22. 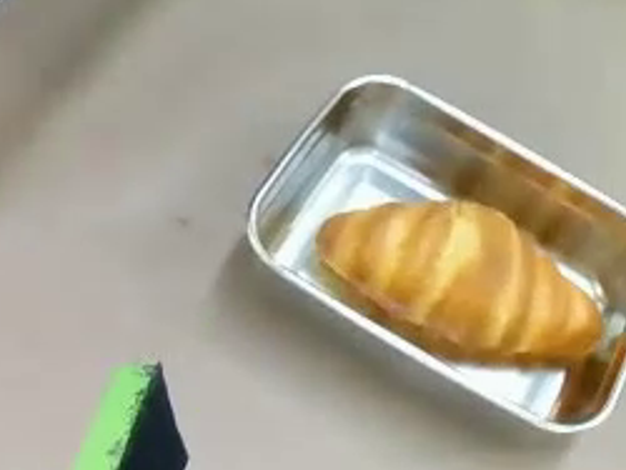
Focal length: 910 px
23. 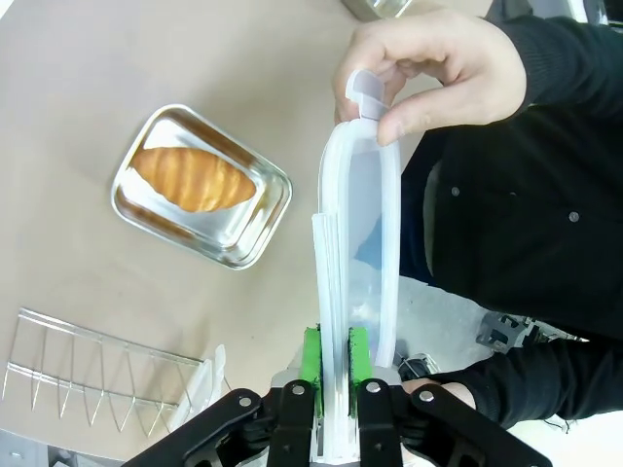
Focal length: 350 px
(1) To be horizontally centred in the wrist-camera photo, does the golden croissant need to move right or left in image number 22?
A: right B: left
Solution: B
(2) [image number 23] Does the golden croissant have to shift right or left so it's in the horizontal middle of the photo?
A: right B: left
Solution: A
